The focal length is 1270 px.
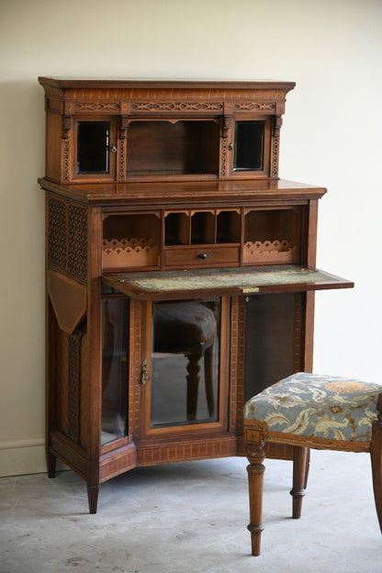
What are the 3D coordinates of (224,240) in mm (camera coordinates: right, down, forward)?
(138, -191, 5235)

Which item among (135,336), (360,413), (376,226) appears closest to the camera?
(360,413)

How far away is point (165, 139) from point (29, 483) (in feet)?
5.15

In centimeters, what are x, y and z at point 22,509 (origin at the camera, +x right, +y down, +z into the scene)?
(-66, 88, 499)

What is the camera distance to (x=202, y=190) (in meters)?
4.98

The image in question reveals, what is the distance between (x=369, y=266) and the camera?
625 cm

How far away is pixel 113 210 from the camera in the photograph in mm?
4769

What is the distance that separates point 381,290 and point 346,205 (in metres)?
0.50

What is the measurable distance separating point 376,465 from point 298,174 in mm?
1942

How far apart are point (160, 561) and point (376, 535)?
86cm

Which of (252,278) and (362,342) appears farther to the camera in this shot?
(362,342)

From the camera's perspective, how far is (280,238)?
5379 mm

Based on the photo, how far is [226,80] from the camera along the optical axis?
18.4ft

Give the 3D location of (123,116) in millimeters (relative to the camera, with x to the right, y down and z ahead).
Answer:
(-268, -677, 5041)

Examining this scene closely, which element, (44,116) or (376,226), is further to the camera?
(376,226)

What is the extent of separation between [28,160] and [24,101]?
0.79ft

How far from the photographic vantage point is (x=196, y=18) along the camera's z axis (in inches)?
217

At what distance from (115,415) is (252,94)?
1449mm

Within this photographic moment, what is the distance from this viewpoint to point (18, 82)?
16.9 ft

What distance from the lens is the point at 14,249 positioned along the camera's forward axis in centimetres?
531

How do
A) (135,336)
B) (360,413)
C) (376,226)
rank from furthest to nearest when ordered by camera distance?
(376,226)
(135,336)
(360,413)

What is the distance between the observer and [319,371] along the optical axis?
20.3 feet
